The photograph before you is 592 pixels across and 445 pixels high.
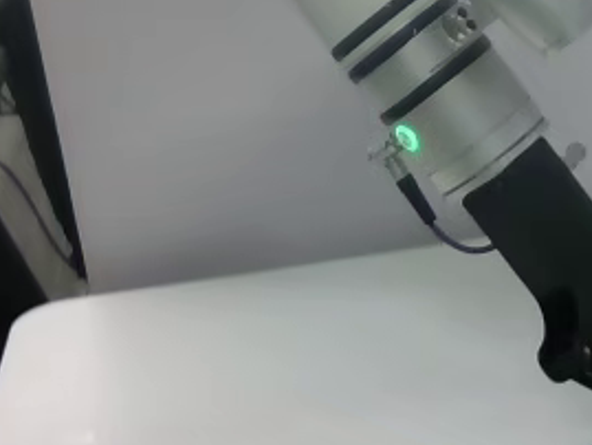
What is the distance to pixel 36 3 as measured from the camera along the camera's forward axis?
0.769 metres

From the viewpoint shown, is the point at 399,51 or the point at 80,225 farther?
the point at 80,225

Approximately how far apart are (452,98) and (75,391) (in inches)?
12.04

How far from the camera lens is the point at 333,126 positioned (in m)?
0.803

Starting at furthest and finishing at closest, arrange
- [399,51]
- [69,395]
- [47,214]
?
[47,214], [69,395], [399,51]

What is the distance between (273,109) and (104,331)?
0.162 metres

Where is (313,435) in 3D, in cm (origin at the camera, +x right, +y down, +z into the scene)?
(0.9, 10.3, 64.7)

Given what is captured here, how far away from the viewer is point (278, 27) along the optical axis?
775 millimetres

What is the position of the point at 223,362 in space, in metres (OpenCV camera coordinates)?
(-0.039, 0.075, 0.726)

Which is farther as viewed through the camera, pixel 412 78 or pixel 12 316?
pixel 12 316

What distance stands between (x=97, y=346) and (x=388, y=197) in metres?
0.196

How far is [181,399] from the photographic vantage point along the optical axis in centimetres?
69.8

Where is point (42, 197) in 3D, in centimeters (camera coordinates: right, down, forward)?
(-28.5, -2.9, 156.4)

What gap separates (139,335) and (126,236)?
0.085 metres

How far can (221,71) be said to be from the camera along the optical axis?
0.787m

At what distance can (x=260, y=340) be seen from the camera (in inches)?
29.27

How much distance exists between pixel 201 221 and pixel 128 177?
0.051 meters

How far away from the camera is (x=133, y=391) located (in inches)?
28.08

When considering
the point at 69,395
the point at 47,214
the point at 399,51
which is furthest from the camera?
the point at 47,214

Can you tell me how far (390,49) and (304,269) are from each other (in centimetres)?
32.6

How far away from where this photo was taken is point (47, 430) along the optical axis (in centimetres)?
69.1

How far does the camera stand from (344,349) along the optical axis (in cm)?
72.1

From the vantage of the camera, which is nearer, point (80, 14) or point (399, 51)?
point (399, 51)
